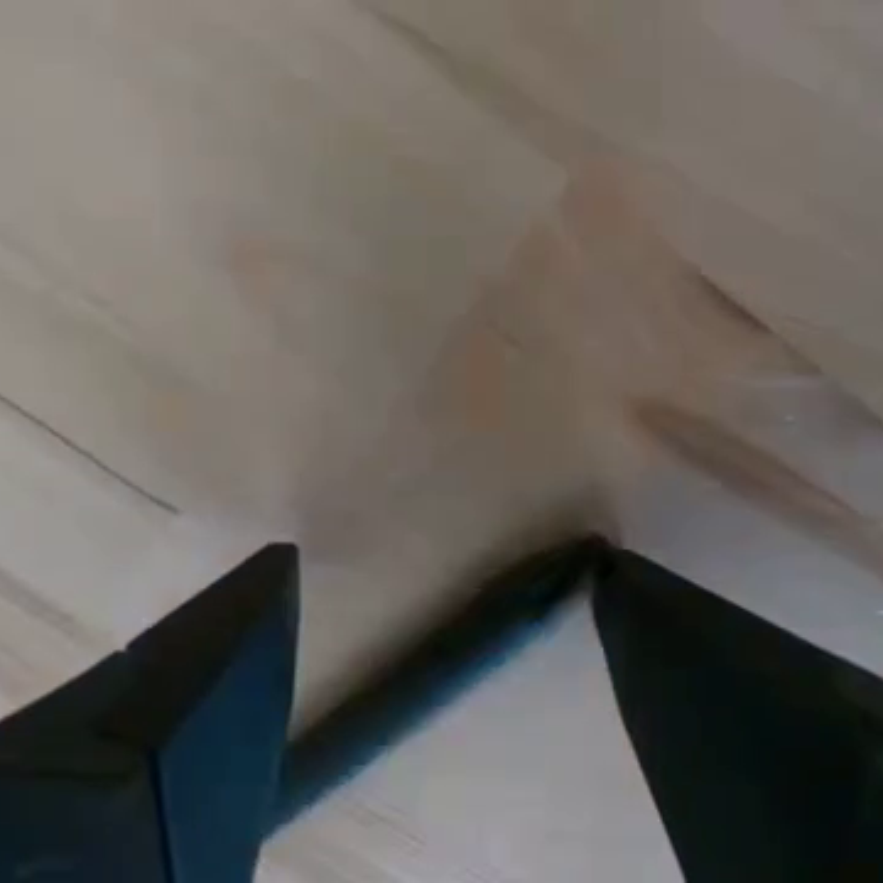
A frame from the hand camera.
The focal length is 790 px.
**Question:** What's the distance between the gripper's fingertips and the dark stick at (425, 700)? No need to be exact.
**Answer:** The dark stick at (425, 700) is 1 in away.

